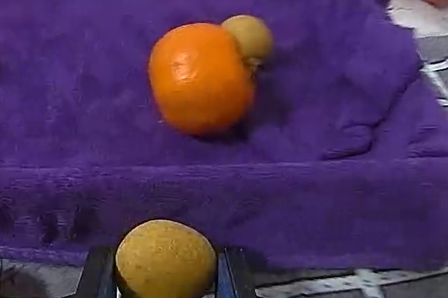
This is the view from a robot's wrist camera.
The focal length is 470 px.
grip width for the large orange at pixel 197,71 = 3.6 centimetres
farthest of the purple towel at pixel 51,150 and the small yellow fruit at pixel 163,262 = the purple towel
